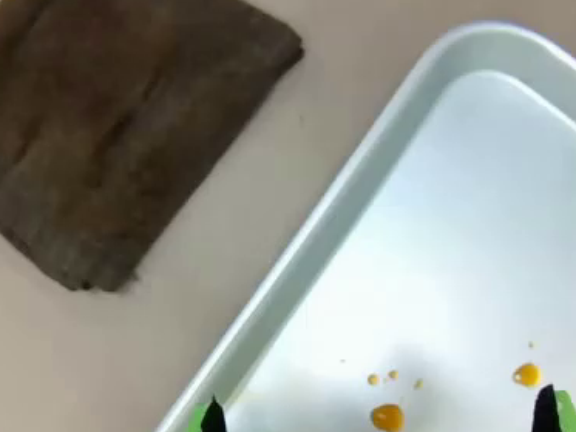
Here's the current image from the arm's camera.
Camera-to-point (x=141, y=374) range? 238 millimetres
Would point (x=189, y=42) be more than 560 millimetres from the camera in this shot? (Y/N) N
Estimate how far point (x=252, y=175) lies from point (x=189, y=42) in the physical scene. 73 millimetres
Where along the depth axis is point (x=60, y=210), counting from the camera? 241 millimetres
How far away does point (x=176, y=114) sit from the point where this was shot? 254 millimetres
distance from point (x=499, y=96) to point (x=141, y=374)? 218 millimetres
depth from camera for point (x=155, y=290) 246 millimetres
